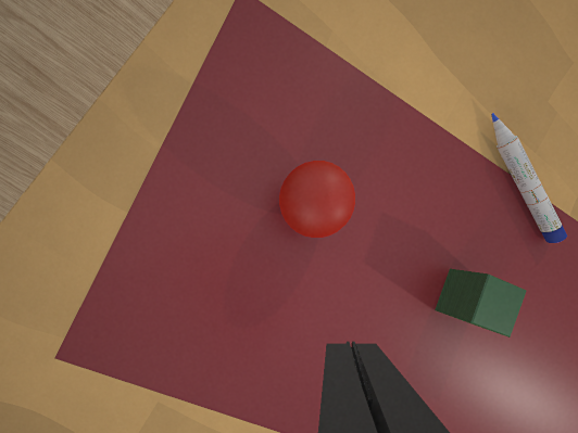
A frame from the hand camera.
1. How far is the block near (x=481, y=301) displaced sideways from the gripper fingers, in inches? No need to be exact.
Right 5 inches.
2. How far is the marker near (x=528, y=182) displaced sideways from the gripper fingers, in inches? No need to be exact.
Right 8 inches.
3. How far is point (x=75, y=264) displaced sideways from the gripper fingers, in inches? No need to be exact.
Left 7 inches.
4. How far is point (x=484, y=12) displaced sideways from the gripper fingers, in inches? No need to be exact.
Right 6 inches.
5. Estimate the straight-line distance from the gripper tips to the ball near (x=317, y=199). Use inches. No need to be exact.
4 inches.
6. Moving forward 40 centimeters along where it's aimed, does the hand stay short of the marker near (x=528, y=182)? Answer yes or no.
No.
